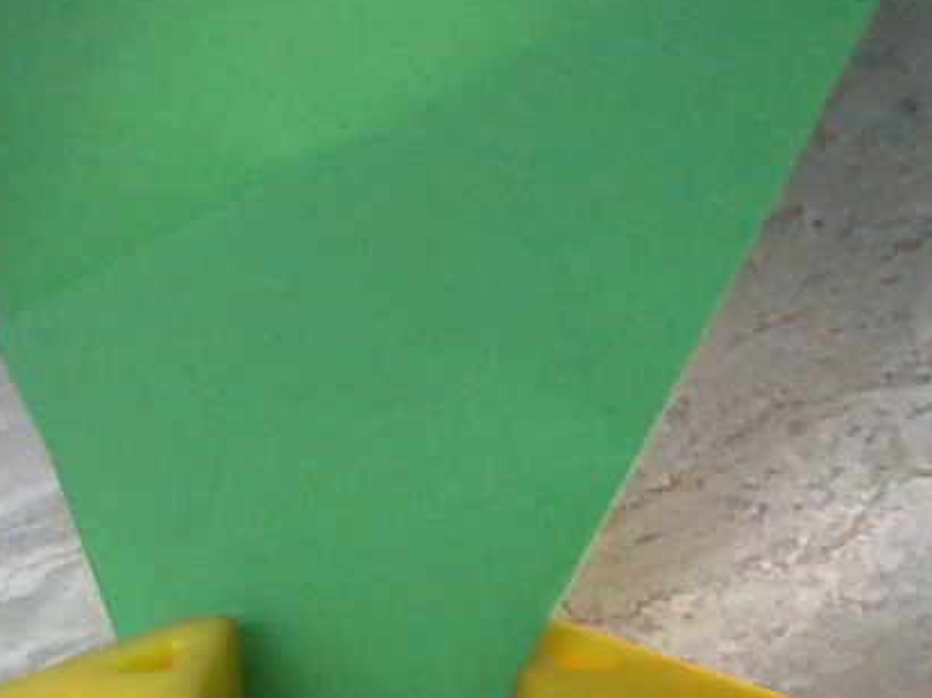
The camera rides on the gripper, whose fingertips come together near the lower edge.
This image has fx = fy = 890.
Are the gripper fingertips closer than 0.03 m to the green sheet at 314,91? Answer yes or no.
No
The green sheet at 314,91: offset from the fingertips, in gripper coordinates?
Left 0.005 m, up 0.052 m and forward 0.034 m
